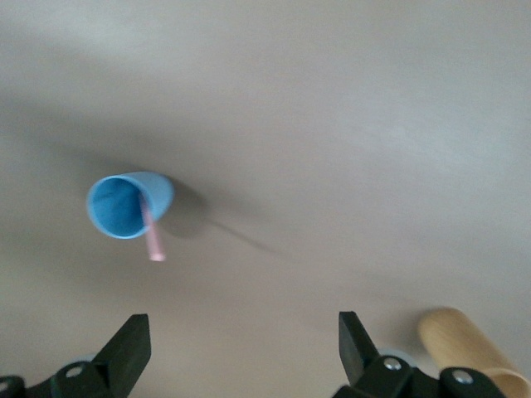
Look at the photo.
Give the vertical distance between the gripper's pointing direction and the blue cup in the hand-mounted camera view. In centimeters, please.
2.9 up
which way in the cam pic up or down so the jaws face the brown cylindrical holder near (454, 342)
down
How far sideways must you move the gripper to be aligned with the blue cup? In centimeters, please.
18.7 to the left
